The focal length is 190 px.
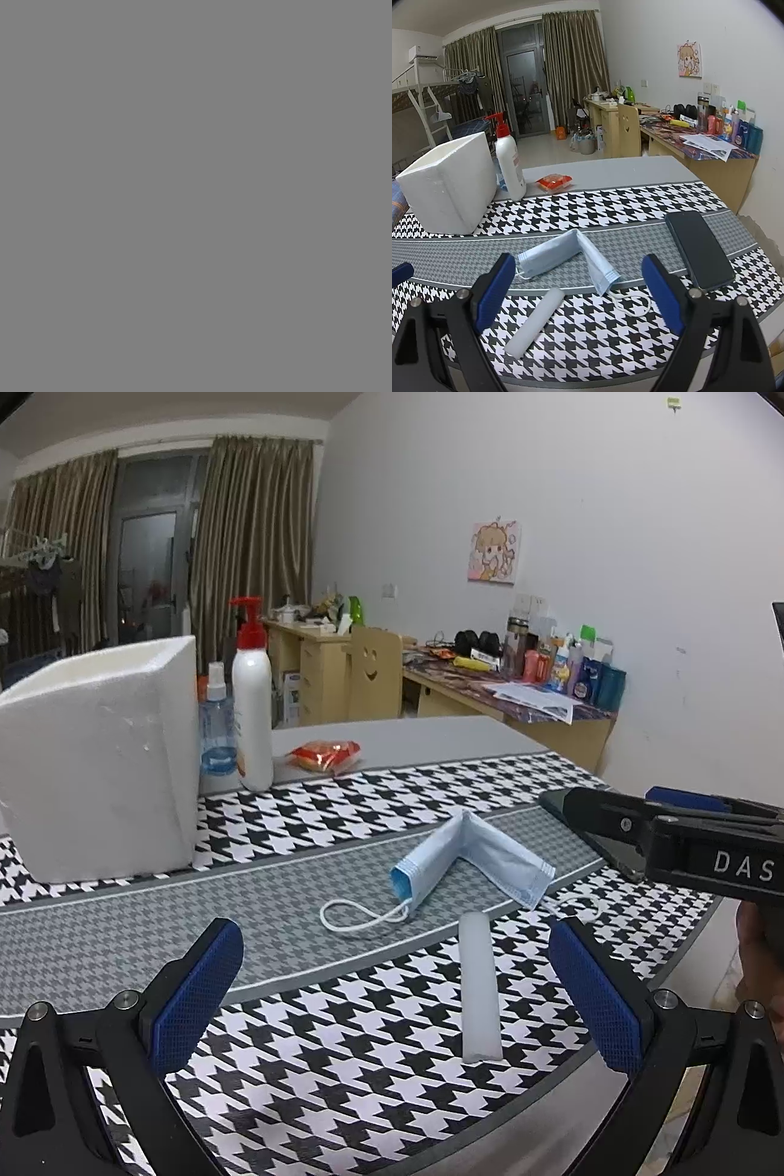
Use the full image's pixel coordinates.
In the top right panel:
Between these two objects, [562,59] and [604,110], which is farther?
[562,59]

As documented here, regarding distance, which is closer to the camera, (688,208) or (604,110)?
(688,208)

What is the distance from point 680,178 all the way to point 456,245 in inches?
21.45

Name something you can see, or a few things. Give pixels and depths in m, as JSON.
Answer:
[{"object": "white foam box", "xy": [451, 187], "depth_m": 0.256}, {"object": "table", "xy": [638, 172], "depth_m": 0.481}, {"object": "phone", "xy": [699, 250], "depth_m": 0.237}, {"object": "folded blue face mask", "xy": [569, 256], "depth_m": 0.258}]

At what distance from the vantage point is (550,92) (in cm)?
320.4

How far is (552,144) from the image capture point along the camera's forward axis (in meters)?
3.175

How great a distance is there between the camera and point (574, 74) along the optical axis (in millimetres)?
3083

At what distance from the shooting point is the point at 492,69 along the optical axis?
8.786 ft

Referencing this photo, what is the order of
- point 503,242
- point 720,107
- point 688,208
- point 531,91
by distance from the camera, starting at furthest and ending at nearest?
point 531,91 > point 720,107 > point 688,208 > point 503,242

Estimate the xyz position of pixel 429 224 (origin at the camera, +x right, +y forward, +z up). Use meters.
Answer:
(-0.351, 0.296, -0.058)

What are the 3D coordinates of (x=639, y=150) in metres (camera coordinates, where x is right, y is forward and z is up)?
(0.302, 1.037, 0.265)

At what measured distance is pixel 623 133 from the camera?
1.228 meters

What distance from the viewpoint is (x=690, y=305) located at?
64 mm

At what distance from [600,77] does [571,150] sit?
1779 mm

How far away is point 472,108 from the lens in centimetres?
301.5

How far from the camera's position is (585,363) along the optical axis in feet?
0.449

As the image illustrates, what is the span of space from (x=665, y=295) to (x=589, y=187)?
358mm

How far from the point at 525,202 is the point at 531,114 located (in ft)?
12.420
